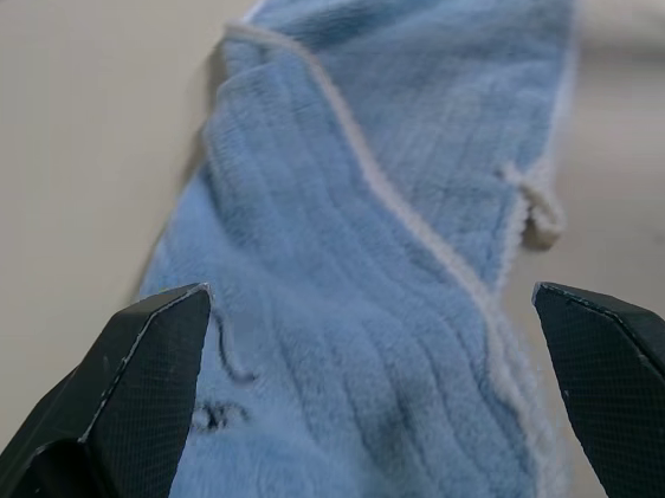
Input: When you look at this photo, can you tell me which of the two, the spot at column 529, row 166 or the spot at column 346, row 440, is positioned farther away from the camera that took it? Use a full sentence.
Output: In terms of distance to the camera, between the spot at column 529, row 166 and the spot at column 346, row 440 the larger belongs to the spot at column 529, row 166.
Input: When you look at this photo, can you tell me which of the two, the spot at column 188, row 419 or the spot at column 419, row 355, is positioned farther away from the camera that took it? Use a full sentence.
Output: In terms of distance to the camera, between the spot at column 188, row 419 and the spot at column 419, row 355 the larger belongs to the spot at column 419, row 355.
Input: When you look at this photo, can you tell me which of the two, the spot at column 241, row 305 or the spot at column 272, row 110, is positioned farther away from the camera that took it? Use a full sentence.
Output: In terms of distance to the camera, between the spot at column 241, row 305 and the spot at column 272, row 110 the larger belongs to the spot at column 272, row 110.
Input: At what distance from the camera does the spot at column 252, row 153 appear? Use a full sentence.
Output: The distance from the camera to the spot at column 252, row 153 is 0.193 m.
